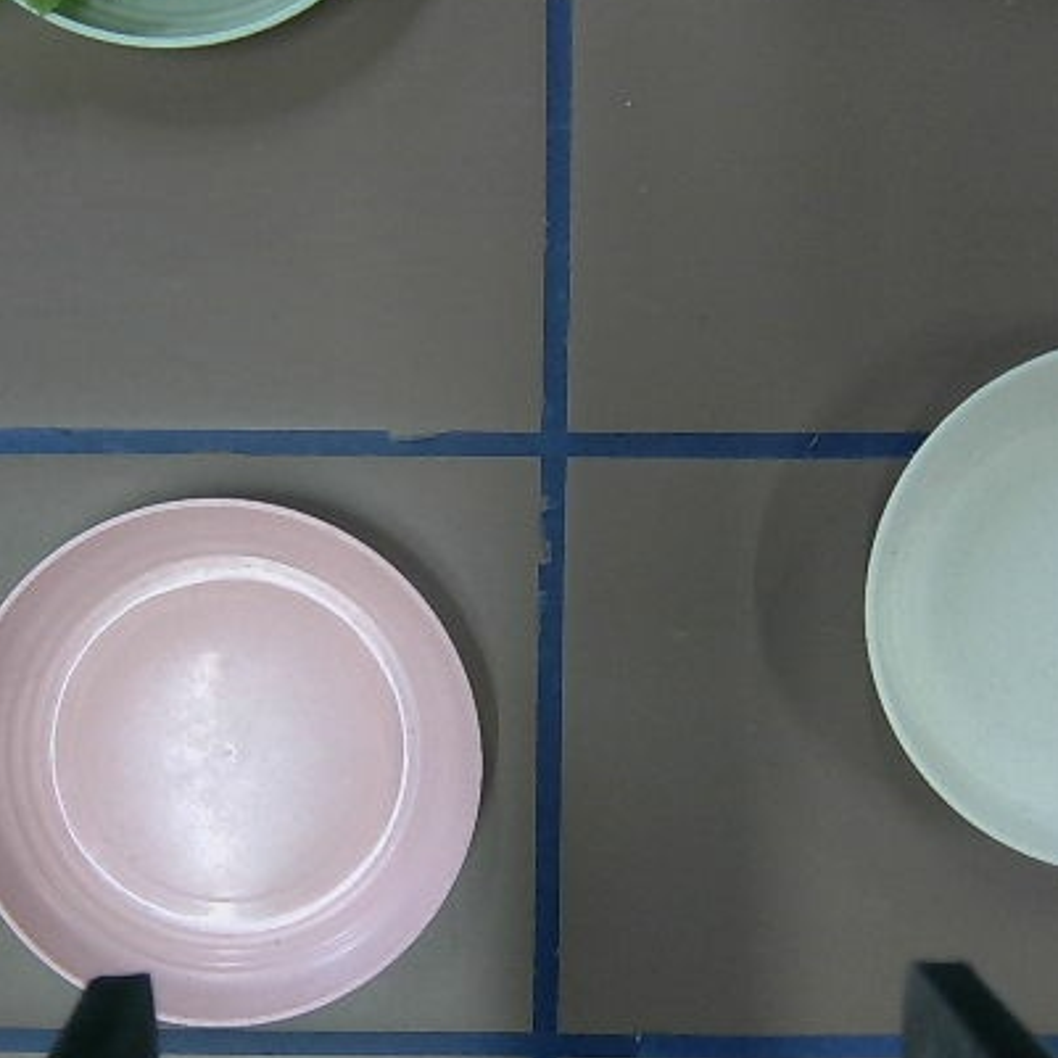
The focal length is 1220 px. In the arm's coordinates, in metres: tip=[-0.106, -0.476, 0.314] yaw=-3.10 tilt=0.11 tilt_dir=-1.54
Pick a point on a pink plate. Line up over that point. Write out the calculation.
Pink plate: at (217, 769)
Going straight down, the gripper lands at: (465, 702)
Gap right in the picture ≈ -0.100 m
Gap up in the picture ≈ -0.026 m
Picture right, in the arm's axes = (cos(yaw), sin(yaw)) = (cos(-3.10), sin(-3.10)) = (-0.999, -0.042)
Picture up, in the arm's axes = (-sin(yaw), cos(yaw)) = (0.042, -0.999)
Move = gap right · picture right + gap up · picture up = -0.100 · (-0.999, -0.042) + (-0.026) · (0.042, -0.999) = (0.099, 0.030) m
Goal = tip + move = (-0.106, -0.476) + (0.099, 0.030) = (-0.007, -0.446) m
Distance to move = √(0.099² + 0.030²) = 0.103 m
Lined up already (within 0.02 m)? 0.103 ≥ 0.02, so no
